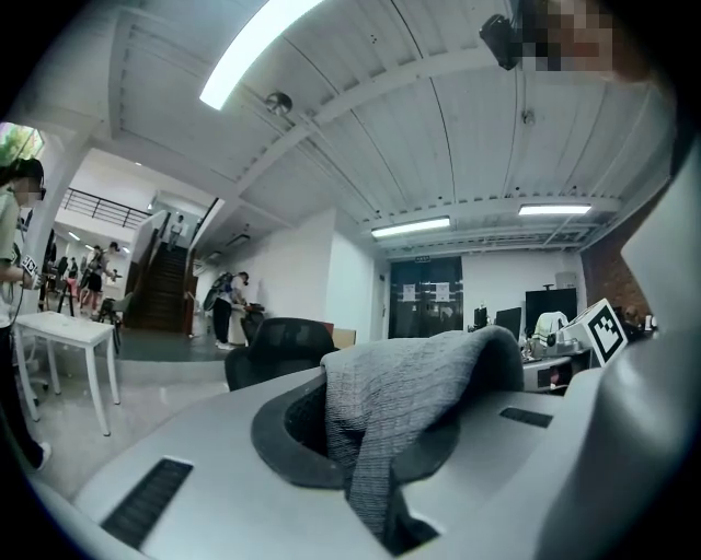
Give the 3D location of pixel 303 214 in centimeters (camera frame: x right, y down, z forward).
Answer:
(-86.3, -132.0, 299.4)

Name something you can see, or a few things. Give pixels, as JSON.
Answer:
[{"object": "grey cloth", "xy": [405, 399]}]

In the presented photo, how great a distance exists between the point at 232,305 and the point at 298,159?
2.575 m

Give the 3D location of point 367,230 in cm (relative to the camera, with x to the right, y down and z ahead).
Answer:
(35.8, -103.1, 310.6)

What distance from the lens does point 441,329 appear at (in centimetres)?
370.2

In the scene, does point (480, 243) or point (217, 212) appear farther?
point (480, 243)

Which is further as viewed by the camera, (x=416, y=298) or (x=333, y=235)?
(x=416, y=298)

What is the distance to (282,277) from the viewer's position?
3060mm

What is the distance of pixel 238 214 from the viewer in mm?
2955

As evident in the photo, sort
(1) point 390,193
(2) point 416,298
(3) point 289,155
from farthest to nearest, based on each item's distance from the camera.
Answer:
(2) point 416,298 > (1) point 390,193 > (3) point 289,155

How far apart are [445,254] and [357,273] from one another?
246.4 cm

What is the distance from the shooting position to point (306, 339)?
68.1 centimetres

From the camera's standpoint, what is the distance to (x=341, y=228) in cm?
272.2

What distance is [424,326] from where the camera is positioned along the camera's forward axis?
13.003ft

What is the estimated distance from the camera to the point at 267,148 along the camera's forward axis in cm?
151.6

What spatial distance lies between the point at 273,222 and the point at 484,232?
4272 mm

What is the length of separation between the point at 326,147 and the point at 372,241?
7.802ft

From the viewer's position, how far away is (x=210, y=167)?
1.665m
